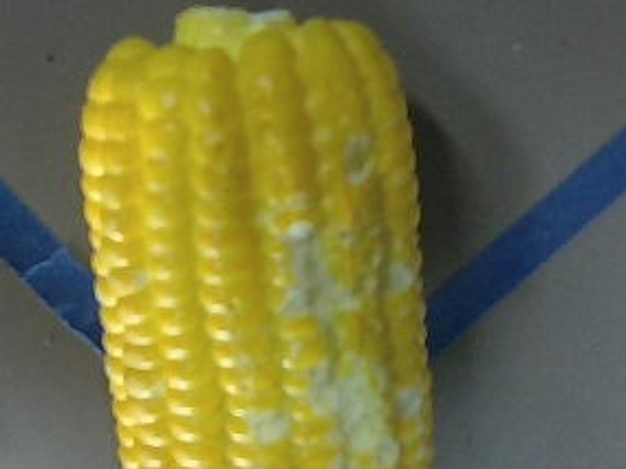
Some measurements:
[request] Depth reading at the surface at (x=56, y=399)? In metres, please.
[reply] 0.189
[request] How far away does the surface at (x=144, y=342) sit from the point where this was shot? In metres, please.
[reply] 0.150
[request] How far does the camera sit from the surface at (x=289, y=122)? In metres, please.
[reply] 0.142
[request] How far away does the surface at (x=296, y=168) sit from the point where this was shot? In metres, please.
[reply] 0.142
